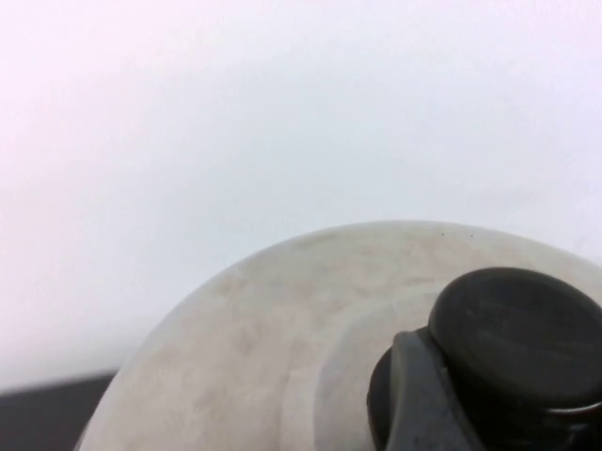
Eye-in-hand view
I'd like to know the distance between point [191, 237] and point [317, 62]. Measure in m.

0.163 metres

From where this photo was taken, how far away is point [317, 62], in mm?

It's 388 millimetres away.

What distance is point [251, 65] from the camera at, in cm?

Close to 38.0 centimetres.

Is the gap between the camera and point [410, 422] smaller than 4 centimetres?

no

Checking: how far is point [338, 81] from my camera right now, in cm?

39.8 centimetres.

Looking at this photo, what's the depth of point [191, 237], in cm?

Around 44.2 centimetres.

